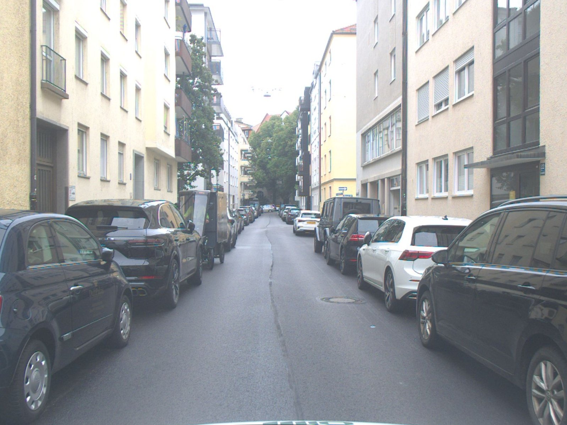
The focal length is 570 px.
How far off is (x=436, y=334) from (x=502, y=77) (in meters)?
10.6

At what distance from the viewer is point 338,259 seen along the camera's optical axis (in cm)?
1543

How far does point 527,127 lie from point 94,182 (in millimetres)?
13188

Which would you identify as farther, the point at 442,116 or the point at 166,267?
the point at 442,116

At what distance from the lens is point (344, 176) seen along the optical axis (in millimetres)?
52071

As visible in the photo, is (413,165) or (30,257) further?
(413,165)

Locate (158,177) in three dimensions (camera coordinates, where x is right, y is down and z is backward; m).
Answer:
(-6.79, -1.78, -30.98)

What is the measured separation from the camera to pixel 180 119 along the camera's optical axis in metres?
38.1

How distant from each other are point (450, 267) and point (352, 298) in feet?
13.2

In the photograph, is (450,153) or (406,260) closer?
(406,260)

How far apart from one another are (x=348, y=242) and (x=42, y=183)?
8.32 m

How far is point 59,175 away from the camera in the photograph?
53.2 ft

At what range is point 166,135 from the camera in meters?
29.5

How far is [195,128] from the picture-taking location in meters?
41.2

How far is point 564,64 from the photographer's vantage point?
452 inches

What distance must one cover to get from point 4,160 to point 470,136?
488 inches

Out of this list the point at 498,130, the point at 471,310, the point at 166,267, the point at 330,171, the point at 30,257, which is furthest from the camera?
the point at 330,171

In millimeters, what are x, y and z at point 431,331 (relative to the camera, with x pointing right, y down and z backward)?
(1693, 1304, -6587)

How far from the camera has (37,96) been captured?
13.7 meters

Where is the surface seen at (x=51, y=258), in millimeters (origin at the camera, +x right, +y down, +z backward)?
(-1931, 361, -4753)

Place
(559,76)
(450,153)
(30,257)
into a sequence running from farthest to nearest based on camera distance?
(450,153) → (559,76) → (30,257)

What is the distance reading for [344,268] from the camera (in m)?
13.7

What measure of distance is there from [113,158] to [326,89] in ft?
136
